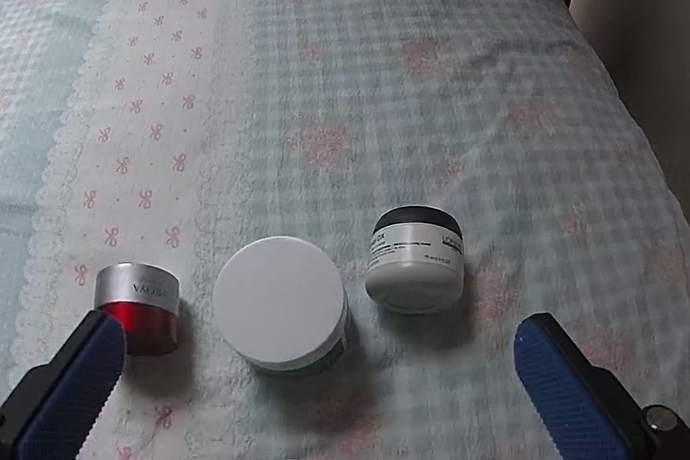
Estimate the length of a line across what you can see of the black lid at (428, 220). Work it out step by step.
Physical size ≈ 4.3 cm
Edges: (380, 217), (456, 222)
Apparent size = sqrt((456 - 380)^2 + (222 - 217)^2) = 76 px
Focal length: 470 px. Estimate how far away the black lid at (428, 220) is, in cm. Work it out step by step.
Depth = focal length * physical size / apparent size = 470 * 4.3 / 76 = 26.6 cm
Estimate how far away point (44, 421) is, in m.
0.069
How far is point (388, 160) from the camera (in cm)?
32.5
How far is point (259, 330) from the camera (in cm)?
21.8
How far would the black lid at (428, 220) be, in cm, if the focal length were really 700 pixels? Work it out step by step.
Depth = focal length * physical size / apparent size = 700 * 4.3 / 76 = 39.6 cm
